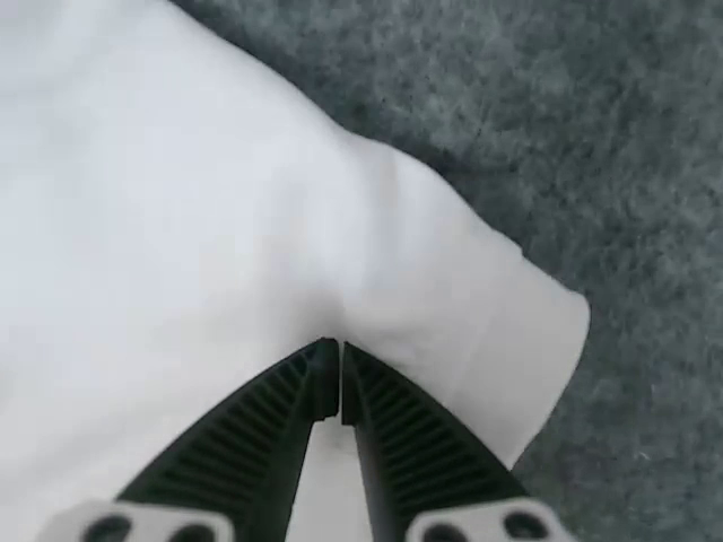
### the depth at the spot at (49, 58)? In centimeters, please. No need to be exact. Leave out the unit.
11

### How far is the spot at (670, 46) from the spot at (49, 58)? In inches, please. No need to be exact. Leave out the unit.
6

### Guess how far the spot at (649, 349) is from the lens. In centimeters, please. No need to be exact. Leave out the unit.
15

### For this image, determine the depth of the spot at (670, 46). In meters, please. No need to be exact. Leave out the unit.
0.13

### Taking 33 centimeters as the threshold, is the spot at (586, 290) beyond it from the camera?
No

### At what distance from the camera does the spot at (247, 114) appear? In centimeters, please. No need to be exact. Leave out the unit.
12

